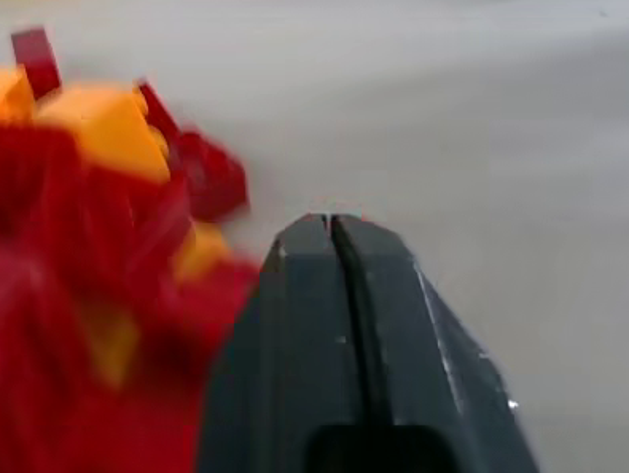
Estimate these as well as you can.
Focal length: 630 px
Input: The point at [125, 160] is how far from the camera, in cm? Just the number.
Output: 17.8
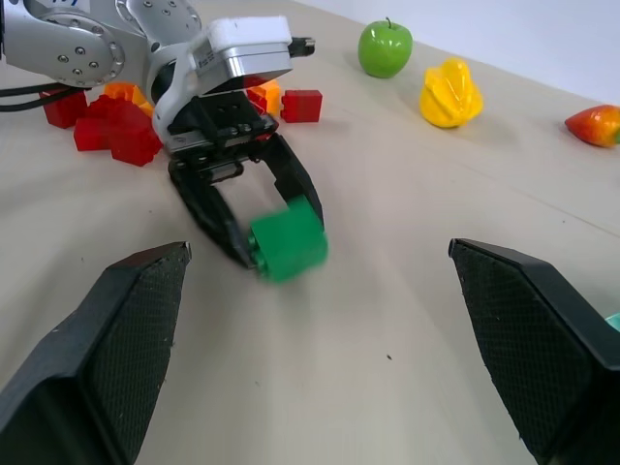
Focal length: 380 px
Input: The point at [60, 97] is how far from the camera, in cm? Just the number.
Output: 31.5
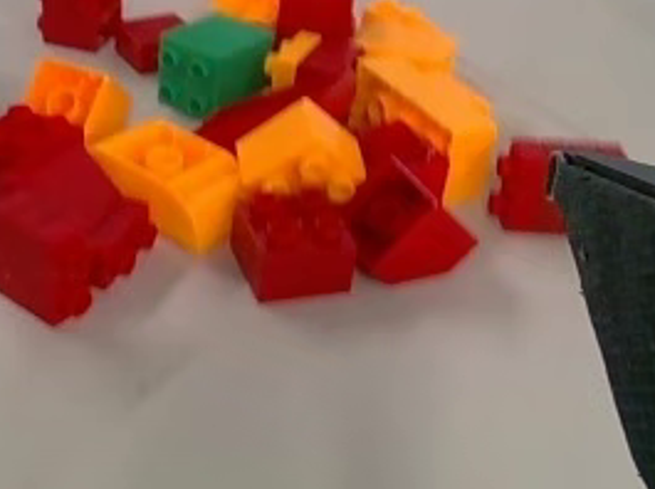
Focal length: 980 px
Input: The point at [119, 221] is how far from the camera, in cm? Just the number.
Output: 29.9
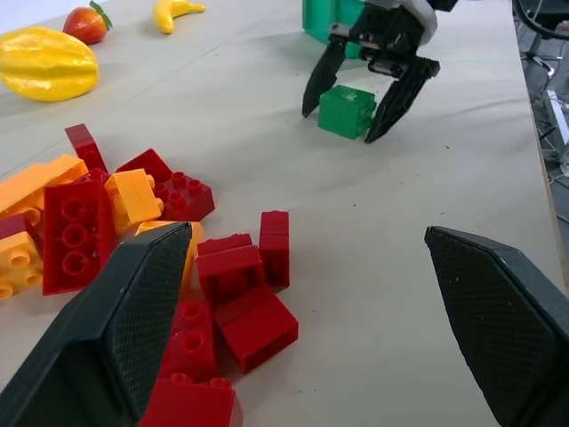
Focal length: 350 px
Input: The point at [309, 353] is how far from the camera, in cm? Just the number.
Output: 15.9
